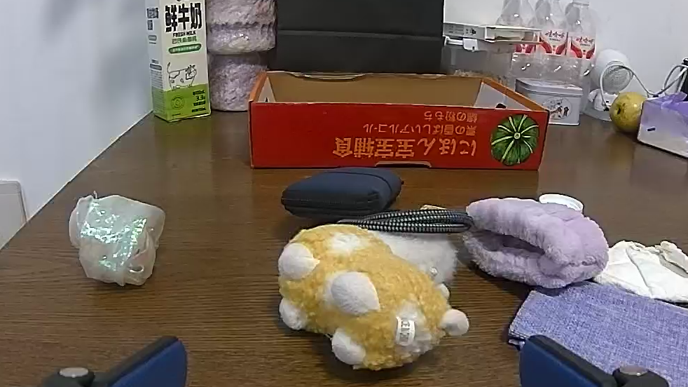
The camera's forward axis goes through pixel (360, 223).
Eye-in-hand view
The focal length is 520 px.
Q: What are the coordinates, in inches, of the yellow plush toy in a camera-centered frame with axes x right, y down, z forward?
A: (0.2, 1.5, 9.0)
